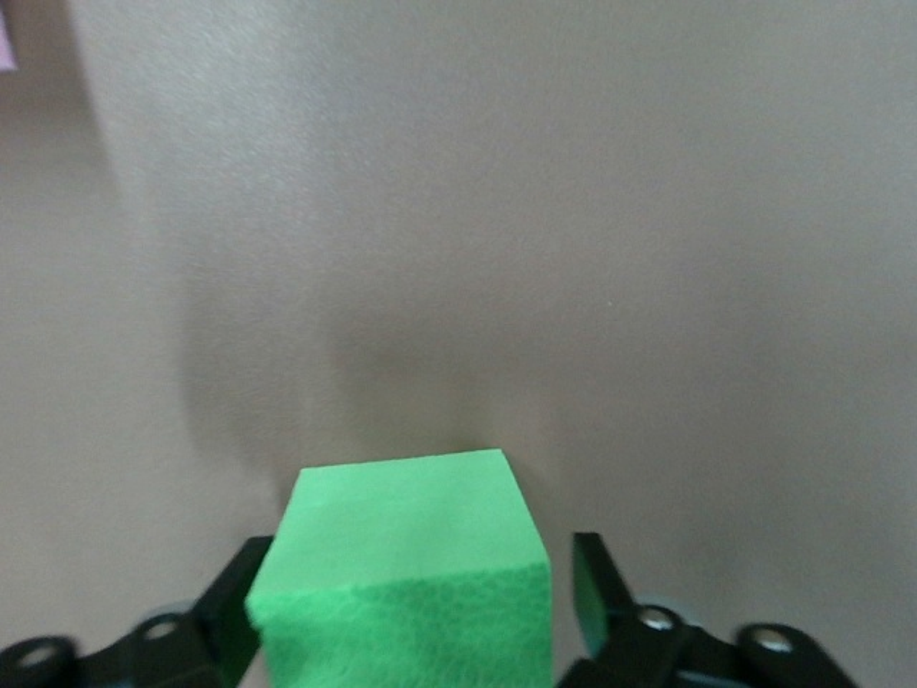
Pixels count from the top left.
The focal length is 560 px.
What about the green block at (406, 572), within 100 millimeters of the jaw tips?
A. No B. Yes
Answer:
B. Yes
